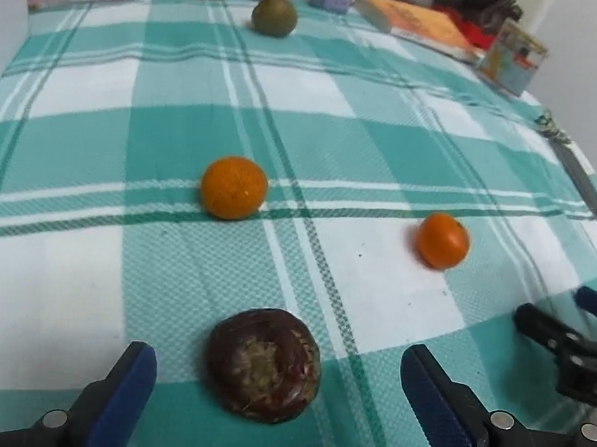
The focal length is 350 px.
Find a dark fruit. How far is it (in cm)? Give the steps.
Position in the image: (263, 366)
Endpoints: (206, 366), (320, 366)
Span in the image = 320 - 206 = 114 px
True span ≈ 4.0 cm
Distance = focal length × true span / span in the image = 350 × 4.0 / 114 = 12.3 cm
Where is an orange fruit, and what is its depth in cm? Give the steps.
Position in the image: (235, 185)
Endpoints: (200, 188), (267, 188)
Span in the image = 267 - 200 = 67 px
True span ≈ 3.1 cm
Distance = focal length × true span / span in the image = 350 × 3.1 / 67 = 16.2 cm
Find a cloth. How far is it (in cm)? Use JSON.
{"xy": [71, 241], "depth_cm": 14.4}
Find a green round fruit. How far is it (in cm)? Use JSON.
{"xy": [276, 14], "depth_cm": 30.0}
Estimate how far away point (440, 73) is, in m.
0.40
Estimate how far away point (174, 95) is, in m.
0.22
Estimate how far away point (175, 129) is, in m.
0.20
